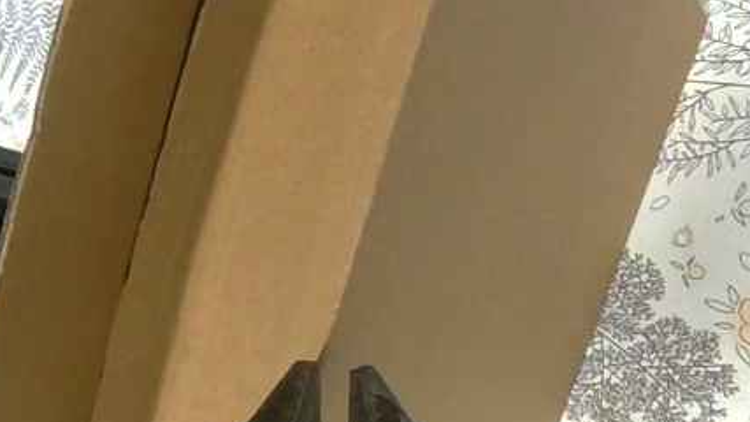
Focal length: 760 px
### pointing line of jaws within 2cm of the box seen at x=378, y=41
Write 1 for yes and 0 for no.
0

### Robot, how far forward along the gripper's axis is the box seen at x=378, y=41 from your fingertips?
4.7cm

